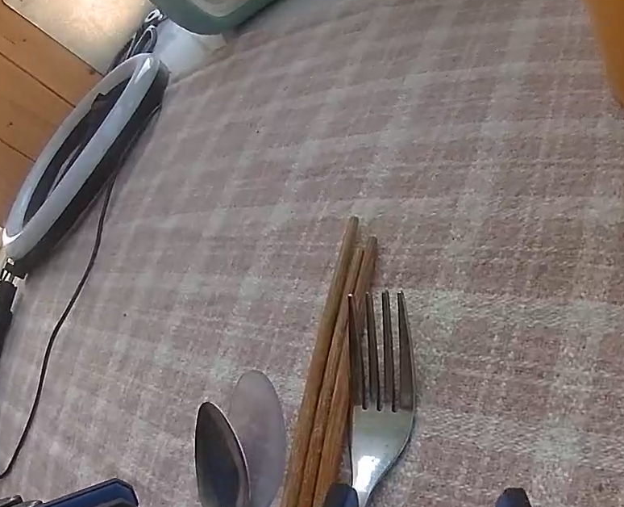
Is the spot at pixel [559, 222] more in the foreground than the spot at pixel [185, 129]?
yes

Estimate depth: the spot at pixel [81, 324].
32.6cm

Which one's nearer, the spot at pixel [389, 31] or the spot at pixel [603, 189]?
the spot at pixel [603, 189]

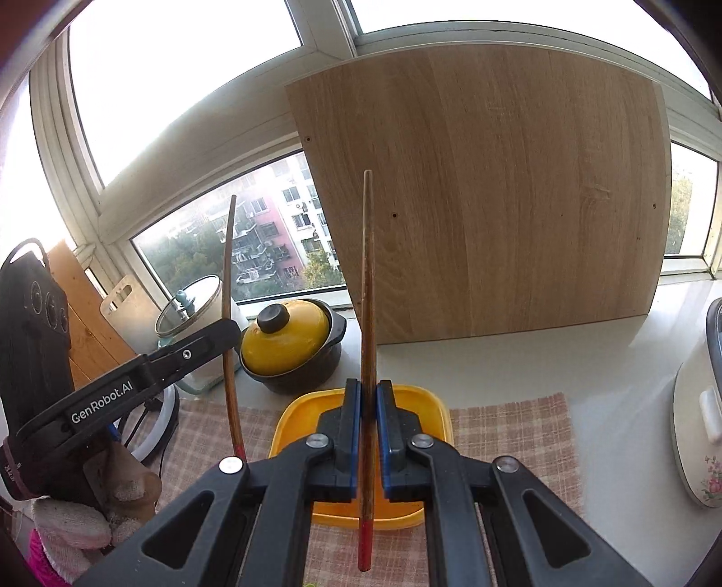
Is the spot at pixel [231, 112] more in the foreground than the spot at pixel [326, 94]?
no

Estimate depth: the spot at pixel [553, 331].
37.3cm

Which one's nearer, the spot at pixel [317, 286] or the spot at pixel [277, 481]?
the spot at pixel [277, 481]

